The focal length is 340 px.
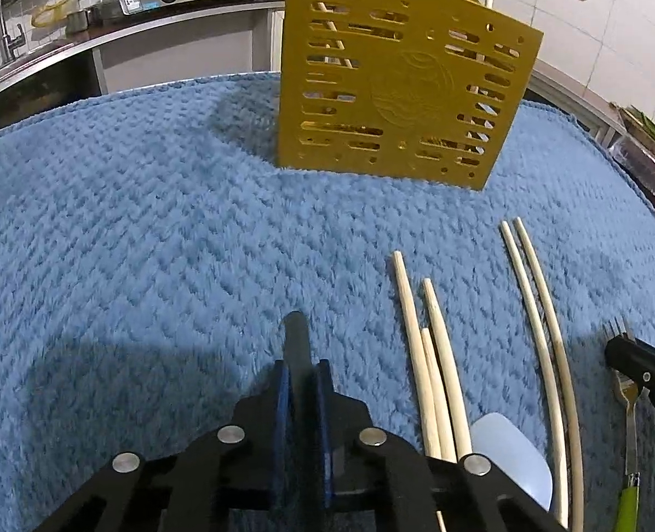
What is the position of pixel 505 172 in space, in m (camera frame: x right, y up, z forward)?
(0.155, 0.083, 0.258)

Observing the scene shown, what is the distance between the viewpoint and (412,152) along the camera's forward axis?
0.675ft

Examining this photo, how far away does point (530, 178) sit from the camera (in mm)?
264

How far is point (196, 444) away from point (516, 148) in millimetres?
369

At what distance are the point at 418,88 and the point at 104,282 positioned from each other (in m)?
0.197

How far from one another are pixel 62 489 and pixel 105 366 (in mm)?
57

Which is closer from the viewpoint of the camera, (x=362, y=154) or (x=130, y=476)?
(x=130, y=476)

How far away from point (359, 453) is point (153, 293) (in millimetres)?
114

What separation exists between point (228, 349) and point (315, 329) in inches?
1.46

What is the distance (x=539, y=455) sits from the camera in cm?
11.0

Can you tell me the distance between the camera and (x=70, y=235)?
0.501ft

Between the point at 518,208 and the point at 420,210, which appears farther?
the point at 518,208

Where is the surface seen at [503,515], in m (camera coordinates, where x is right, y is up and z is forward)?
(0.042, -0.055, 0.053)

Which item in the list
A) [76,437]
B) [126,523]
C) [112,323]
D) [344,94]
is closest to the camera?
[126,523]

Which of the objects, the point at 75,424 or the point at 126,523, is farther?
the point at 75,424

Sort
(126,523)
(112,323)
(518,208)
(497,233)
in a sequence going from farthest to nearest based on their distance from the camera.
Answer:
(518,208)
(497,233)
(112,323)
(126,523)

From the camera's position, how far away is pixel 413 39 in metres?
0.148

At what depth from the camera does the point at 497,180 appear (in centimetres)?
24.6

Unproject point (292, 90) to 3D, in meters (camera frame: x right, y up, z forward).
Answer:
(-0.018, 0.098, 0.170)

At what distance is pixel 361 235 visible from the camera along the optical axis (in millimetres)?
179

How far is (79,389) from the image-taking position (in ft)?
0.340

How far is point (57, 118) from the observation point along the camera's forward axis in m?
0.246

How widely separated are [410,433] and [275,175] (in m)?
0.161
